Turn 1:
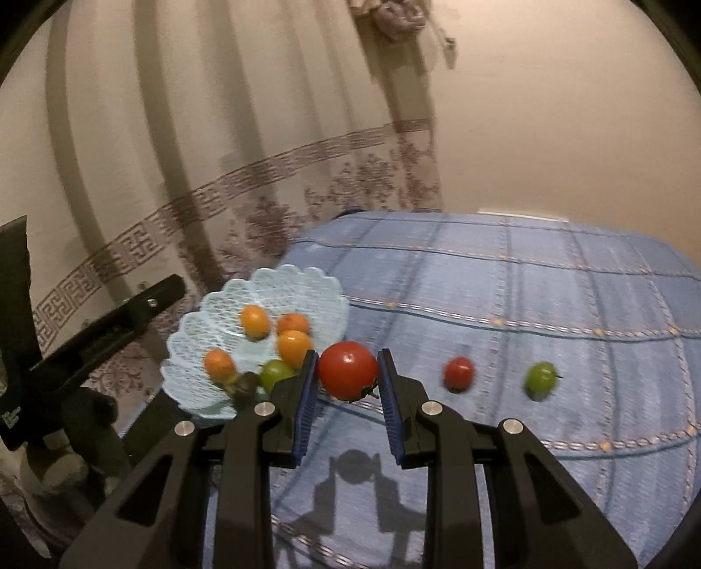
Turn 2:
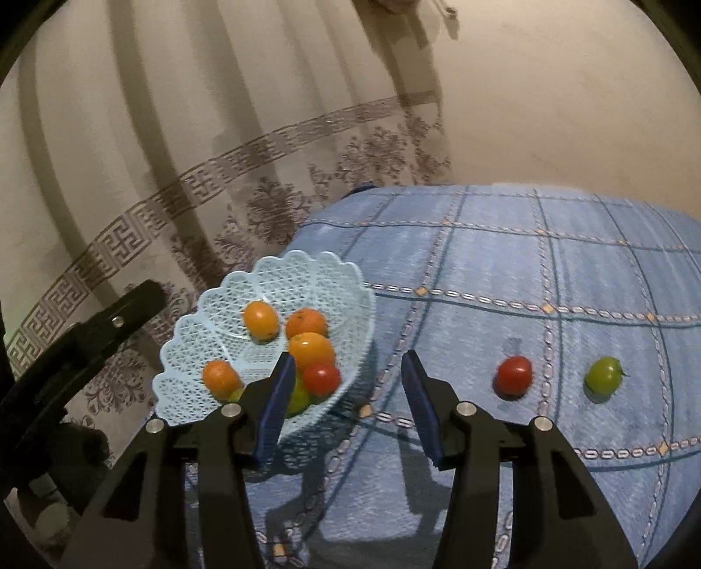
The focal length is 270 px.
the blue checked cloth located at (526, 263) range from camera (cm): 24.1
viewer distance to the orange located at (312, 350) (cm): 20.0
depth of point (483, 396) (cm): 16.5
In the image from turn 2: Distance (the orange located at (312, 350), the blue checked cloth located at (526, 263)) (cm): 23.2
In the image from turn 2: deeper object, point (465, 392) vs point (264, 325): point (264, 325)
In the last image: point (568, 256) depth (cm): 22.5
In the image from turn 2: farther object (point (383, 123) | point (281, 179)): point (383, 123)
